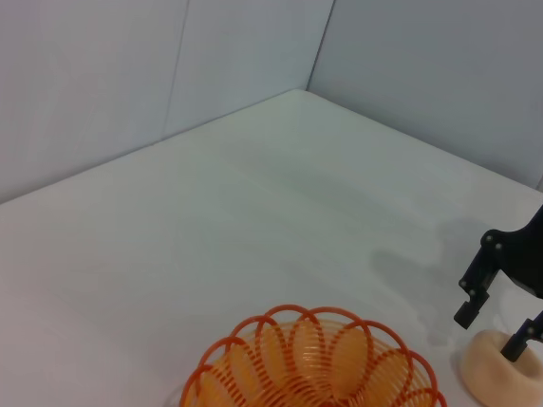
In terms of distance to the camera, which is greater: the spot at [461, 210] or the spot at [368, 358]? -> the spot at [461, 210]
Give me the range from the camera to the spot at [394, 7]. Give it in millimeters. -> about 823 millimeters
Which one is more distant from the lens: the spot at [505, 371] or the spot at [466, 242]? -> the spot at [466, 242]
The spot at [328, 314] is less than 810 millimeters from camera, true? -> yes
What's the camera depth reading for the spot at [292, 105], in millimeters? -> about 838 millimeters
